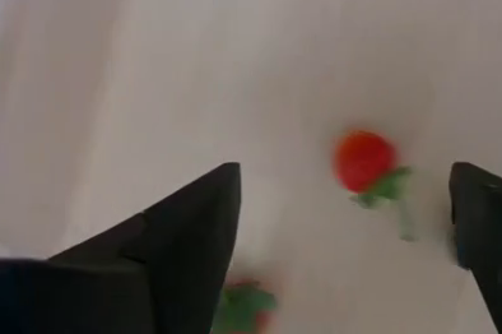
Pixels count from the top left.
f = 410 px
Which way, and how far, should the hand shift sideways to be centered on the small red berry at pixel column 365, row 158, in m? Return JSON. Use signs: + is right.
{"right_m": 0.02}
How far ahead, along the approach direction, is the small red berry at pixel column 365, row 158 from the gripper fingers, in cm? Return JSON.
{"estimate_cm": 6}
